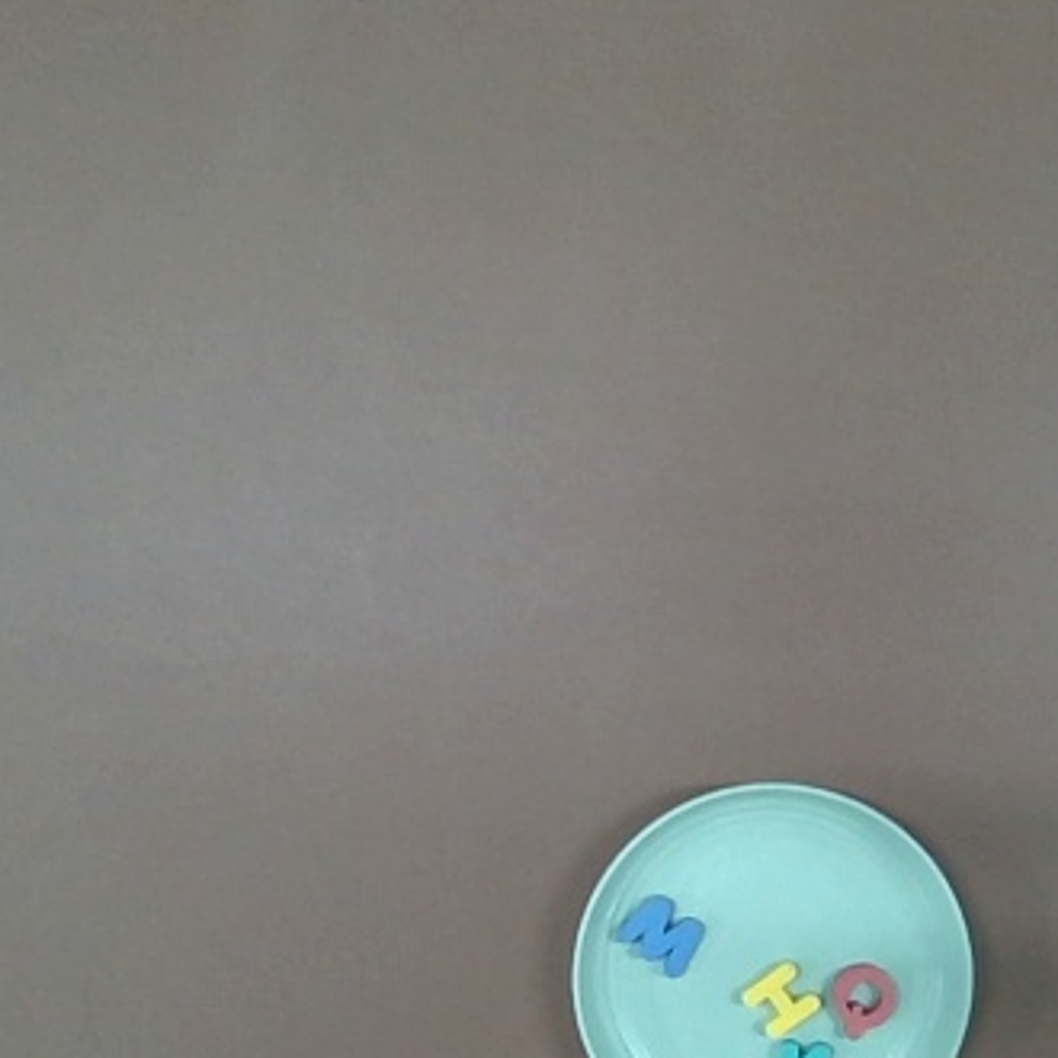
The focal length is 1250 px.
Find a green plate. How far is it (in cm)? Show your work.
Location: (793, 873)
Endpoints: (575, 977), (973, 977)
Span in pixels = 973 - 575 = 398 px
Actual span: about 19.9 cm
Depth = focal length * actual span / span in pixels = 1250 * 19.9 / 398 = 62.5 cm
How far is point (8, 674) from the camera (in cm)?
63.9
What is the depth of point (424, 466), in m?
0.63
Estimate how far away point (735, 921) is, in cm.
64.1
